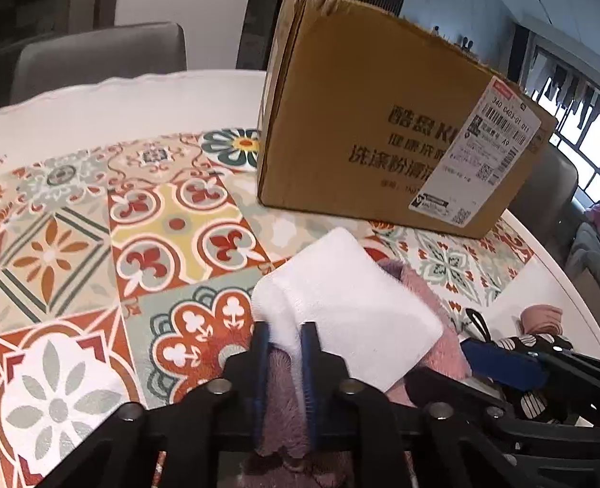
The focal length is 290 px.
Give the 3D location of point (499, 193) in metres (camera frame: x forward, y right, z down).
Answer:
(0.217, 0.180, -0.047)

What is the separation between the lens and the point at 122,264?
147 mm

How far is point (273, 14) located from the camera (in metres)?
2.613

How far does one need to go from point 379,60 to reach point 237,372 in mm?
165

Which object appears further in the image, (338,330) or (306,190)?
(306,190)

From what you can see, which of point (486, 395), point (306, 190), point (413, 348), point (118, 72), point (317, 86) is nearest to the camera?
point (486, 395)

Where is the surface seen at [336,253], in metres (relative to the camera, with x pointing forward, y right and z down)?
(0.135, 0.017, 0.004)

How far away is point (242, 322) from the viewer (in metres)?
0.142

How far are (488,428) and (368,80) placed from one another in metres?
0.175

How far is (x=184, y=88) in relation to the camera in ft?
1.266

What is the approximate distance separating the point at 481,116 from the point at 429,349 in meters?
0.160

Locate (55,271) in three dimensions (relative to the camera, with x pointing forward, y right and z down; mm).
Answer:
(128, -143, 15)

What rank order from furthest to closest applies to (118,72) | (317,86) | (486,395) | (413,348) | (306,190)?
(118,72) > (306,190) > (317,86) > (413,348) > (486,395)

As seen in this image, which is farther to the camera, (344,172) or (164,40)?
(164,40)

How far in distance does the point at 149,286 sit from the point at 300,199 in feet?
0.383

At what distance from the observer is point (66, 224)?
6.05 inches

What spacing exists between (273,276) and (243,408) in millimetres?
71

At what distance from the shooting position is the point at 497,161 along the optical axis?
0.628ft

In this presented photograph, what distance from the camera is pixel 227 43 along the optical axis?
3.623ft

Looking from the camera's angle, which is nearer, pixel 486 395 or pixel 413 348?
pixel 486 395

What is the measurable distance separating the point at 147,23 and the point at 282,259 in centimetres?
57.6

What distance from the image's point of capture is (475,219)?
9.40 inches

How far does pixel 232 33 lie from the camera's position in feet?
3.543
